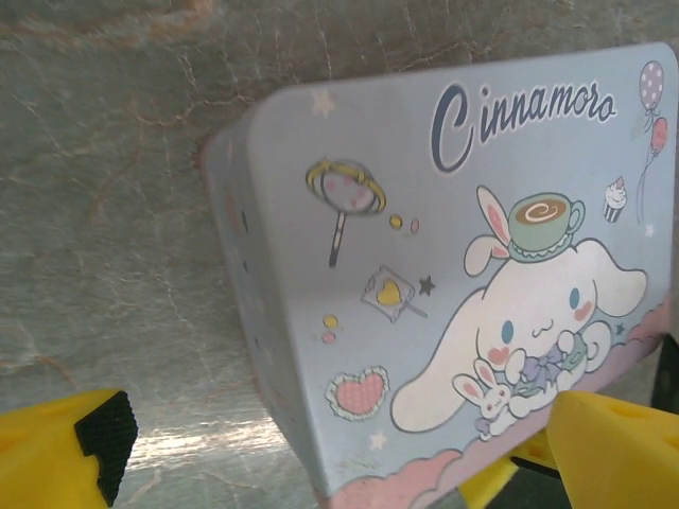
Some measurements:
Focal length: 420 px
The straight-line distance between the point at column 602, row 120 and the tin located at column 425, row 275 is eighty-seven millimetres.
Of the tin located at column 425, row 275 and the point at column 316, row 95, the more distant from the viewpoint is the tin located at column 425, row 275.
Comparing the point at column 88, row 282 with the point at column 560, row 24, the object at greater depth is the point at column 560, row 24.
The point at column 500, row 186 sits one hundred twenty-three millimetres from the camera.
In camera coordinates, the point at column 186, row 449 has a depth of one hundred seventy millimetres.
